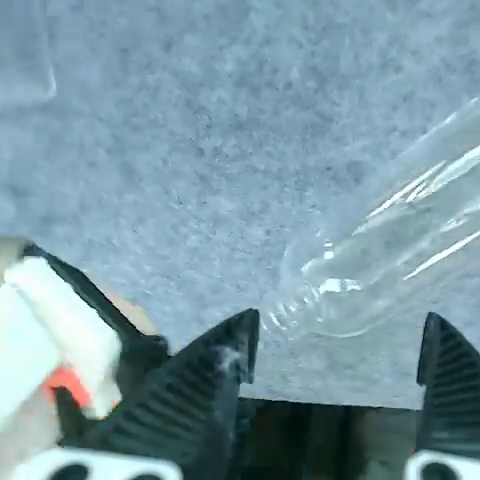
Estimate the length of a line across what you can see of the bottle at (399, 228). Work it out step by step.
Actual span ≈ 5.1 cm
Endpoints: (364, 182), (440, 283)
Span in the image = √((440 - 364)² + (283 - 182)²) = 126 px
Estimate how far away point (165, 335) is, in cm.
21.7
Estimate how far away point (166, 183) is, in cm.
18.0
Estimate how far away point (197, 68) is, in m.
0.16
